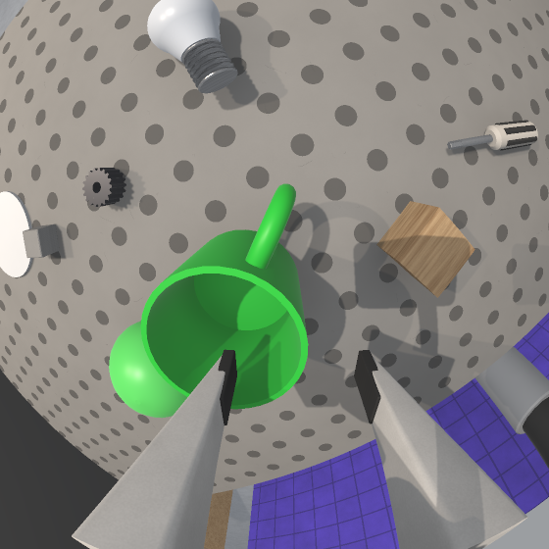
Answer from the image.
[request] Hey, is the cube at (426, 246) within 170mm of your fingertips right now?
[reply] yes
[request] How far in the gripper's pointing direction does the coaster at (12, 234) lie beyond the fingertips? Tell me briefly.
[reply] 59mm from the fingertips.
[request] Give the fingertip-relative position of the ball, gripper frame. Answer in a sentence.
[reply] It needs 92mm left, 12mm down and 7mm back.
